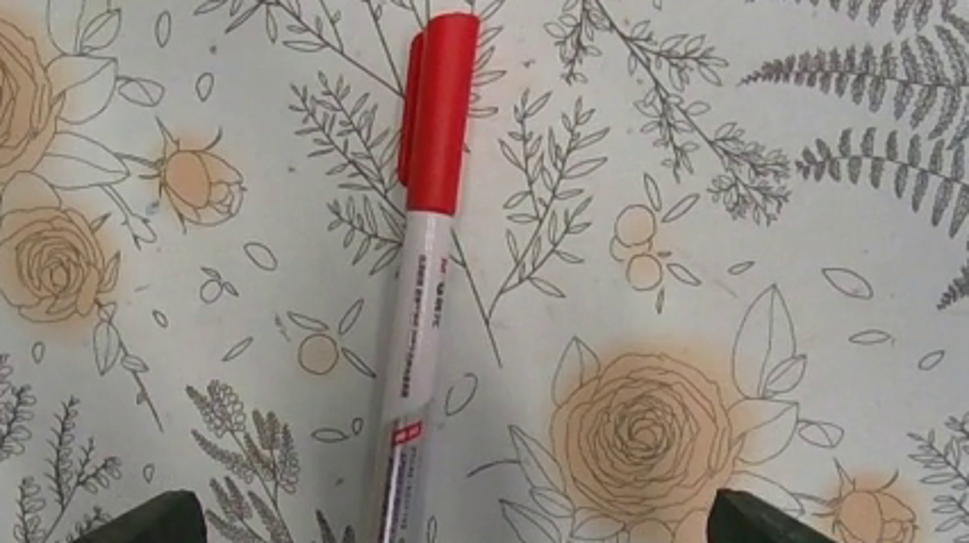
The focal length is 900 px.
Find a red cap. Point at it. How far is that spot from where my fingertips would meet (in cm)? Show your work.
Where the fingertips would meet: pixel (454, 511), depth ≈ 14.9 cm
Red cap: pixel (444, 51), depth ≈ 18.6 cm
Forward = object depth - fingertip depth = 18.6 - 14.9 = 3.7 cm
Right of the fingertips ≈ -0.2 cm
Down from the fingertips ≈ -9.1 cm
Distance = sqrt(forward^2 + right^2 + down^2) = sqrt(3.7^2 + (-0.2)^2 + (-9.1)^2) = 9.8 cm
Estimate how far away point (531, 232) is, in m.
0.20
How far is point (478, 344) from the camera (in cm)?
20.3
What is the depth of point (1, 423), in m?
0.21
